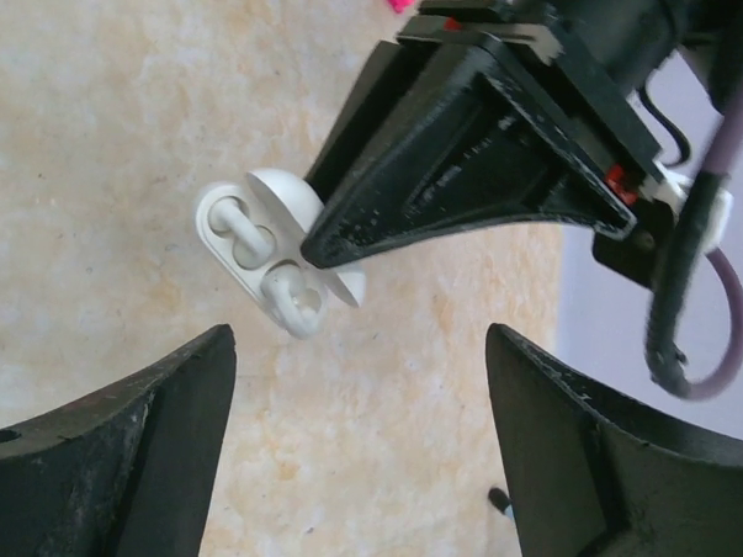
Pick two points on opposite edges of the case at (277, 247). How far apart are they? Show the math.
True span: about 5.8 cm
Endpoints: (238, 184), (321, 317)
Span in pixels = sqrt((321 - 238)^2 + (317 - 184)^2) = 157 px
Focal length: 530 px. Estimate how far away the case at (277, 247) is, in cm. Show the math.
Distance = focal length * true span / span in pixels = 530 * 5.8 / 157 = 19.6 cm
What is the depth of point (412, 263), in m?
0.475
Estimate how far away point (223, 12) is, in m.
0.332
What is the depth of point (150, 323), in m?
0.308
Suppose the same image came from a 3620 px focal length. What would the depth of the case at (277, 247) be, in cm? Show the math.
Distance = focal length * true span / span in pixels = 3620 * 5.8 / 157 = 133.7 cm
